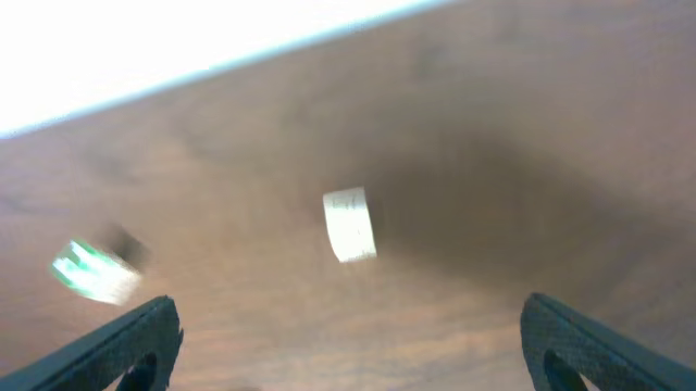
How far into the scene is point (501,51), counting from the camera? Roughly is fine. Reply in plain English.
33 centimetres or so.
How far into the scene is point (336,252), counting from the camera? Roughly is fine. Reply in plain English.
27 centimetres or so.
How far into the scene is point (617,181), counting from the camera? Roughly is fine. Reply in plain English.
27 centimetres or so.
How far into the scene is point (591,121), counting from the camera? Roughly is fine. Reply in plain English.
29 centimetres or so.
